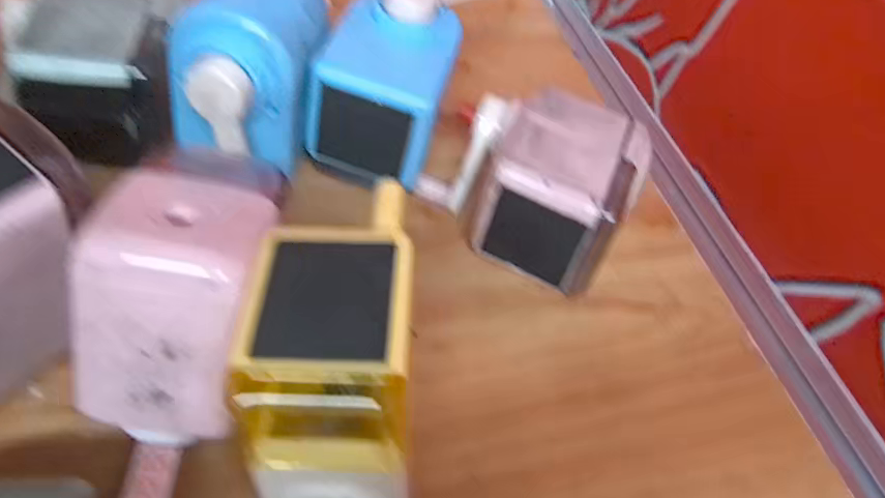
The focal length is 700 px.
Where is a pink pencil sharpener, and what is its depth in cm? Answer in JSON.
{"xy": [169, 241], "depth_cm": 20.4}
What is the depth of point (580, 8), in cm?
58.7
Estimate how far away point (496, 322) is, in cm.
30.7
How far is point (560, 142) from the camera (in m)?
0.306
